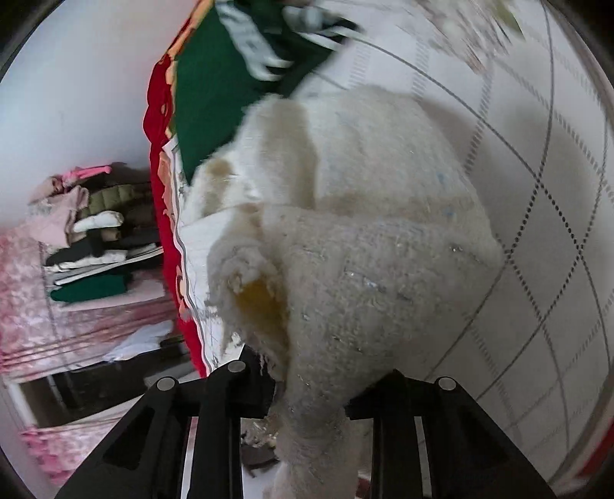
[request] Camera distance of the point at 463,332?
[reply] 5.4 inches or so.
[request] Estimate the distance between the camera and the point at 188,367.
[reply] Its depth is about 74.0 inches.
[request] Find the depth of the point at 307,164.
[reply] Estimated at 6.6 inches.
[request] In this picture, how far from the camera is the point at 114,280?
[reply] Roughly 48.6 inches.
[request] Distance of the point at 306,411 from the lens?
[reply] Roughly 2.9 inches from the viewpoint.
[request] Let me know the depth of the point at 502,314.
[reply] I'd estimate 4.7 inches.
